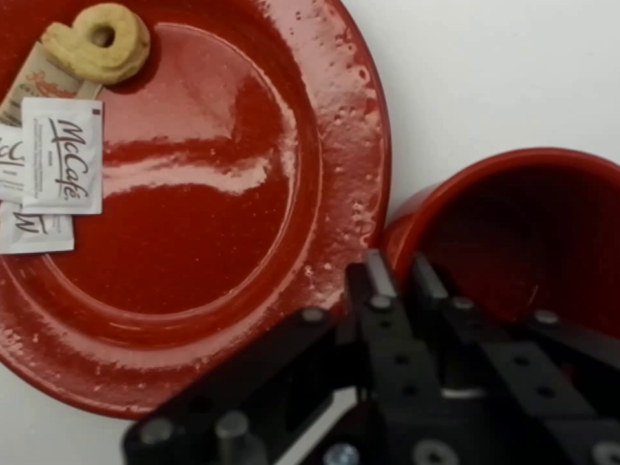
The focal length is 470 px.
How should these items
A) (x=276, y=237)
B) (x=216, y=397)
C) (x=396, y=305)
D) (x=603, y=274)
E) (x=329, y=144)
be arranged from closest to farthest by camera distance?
(x=216, y=397) < (x=396, y=305) < (x=603, y=274) < (x=329, y=144) < (x=276, y=237)

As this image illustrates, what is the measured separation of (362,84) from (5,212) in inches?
7.93

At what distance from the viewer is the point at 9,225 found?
0.256 m

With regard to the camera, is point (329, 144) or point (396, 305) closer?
point (396, 305)

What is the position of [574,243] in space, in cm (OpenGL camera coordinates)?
(11.0, -0.4, -19.8)

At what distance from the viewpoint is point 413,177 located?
0.777 feet

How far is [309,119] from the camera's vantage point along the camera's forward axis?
233 mm

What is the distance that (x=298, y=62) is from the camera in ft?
0.735

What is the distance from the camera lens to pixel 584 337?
11.6cm

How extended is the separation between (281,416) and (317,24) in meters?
0.179

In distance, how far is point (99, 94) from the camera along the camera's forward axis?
260 mm

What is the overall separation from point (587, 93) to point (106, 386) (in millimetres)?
275

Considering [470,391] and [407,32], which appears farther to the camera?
[407,32]

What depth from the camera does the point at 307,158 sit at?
23.8 cm

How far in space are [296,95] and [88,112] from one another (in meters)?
0.116

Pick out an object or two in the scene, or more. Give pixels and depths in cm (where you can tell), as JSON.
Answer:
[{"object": "ring-shaped biscuit", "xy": [106, 44]}, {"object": "plate", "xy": [207, 252], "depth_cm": 25.2}]

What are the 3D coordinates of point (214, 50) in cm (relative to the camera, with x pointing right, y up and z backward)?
(-5.1, 9.6, -25.0)

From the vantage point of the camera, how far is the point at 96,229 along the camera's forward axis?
26.1 cm
